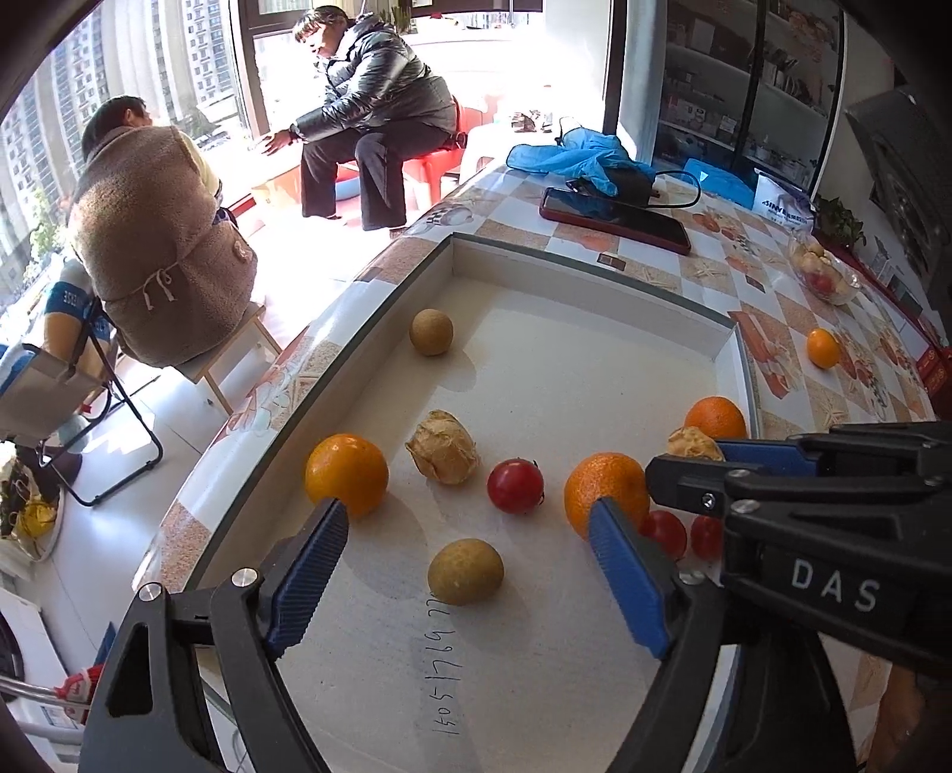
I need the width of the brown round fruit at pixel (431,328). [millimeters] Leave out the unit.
24
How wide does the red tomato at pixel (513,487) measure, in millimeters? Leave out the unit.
23
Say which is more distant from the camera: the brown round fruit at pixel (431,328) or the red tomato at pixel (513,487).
brown round fruit
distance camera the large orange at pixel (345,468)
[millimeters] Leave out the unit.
134
